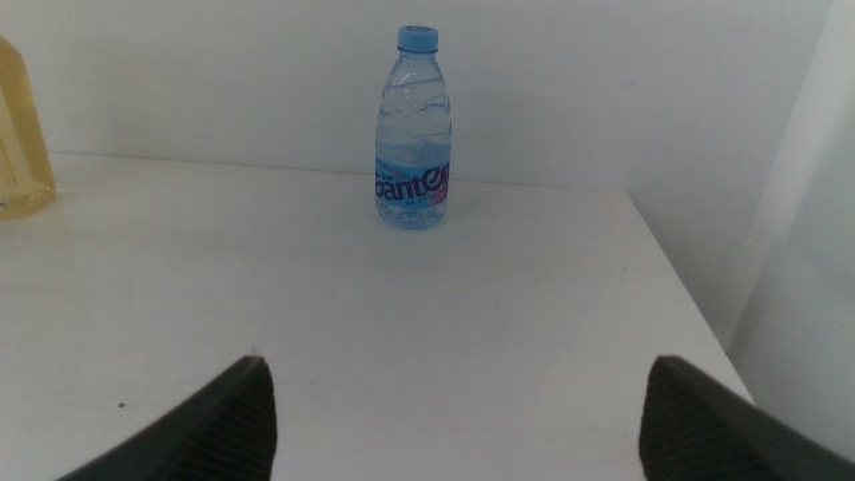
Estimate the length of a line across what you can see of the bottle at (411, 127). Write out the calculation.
Physical size ≈ 6.2 cm
Endpoints: (377, 127), (450, 127)
Size in the image = 450 - 377 = 73 px
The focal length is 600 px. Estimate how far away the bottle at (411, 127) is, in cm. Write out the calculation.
Distance from the camera = focal length · physical size / size in the image = 600 · 6.2 / 73 = 51.0 cm
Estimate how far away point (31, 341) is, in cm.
37.3
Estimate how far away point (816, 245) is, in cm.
56.3
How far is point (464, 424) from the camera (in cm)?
33.7
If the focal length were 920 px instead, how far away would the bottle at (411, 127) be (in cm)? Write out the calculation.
Distance from the camera = focal length · physical size / size in the image = 920 · 6.2 / 73 = 78.1 cm
